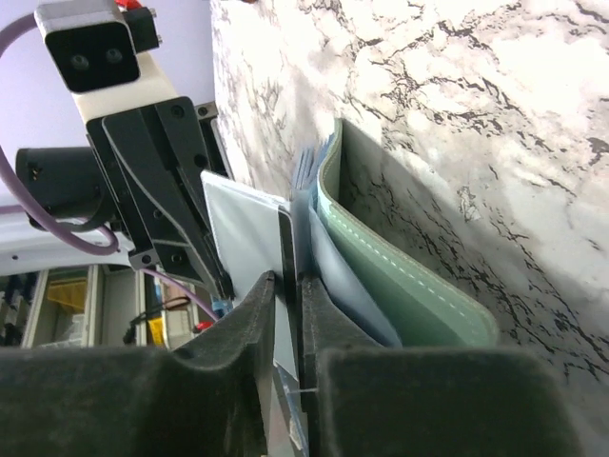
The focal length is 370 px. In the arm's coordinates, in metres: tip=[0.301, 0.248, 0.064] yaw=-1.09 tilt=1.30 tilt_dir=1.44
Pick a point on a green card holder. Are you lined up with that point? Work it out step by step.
Green card holder: pixel (430, 313)
Going straight down, the gripper lands at: (399, 264)
Gap right in the picture ≈ 0.054 m
Gap up in the picture ≈ 0.008 m (measured parallel to the ground, though from here the point appears below the landing spot)
Picture right, in the arm's axes = (cos(yaw), sin(yaw)) = (cos(-1.09), sin(-1.09)) = (0.462, -0.887)
Picture up, in the arm's axes = (-sin(yaw), cos(yaw)) = (0.887, 0.462)
Move = gap right × picture right + gap up × picture up = 0.054 × (0.462, -0.887) + 0.008 × (0.887, 0.462) = (0.032, -0.044) m
New position = tip + move = (0.301, 0.248) + (0.032, -0.044) = (0.333, 0.204) m
Length of the move = √(0.032² + (-0.044)²) = 0.054 m
Lined up (within 0.02 m)? 0.054 ≥ 0.02, so no
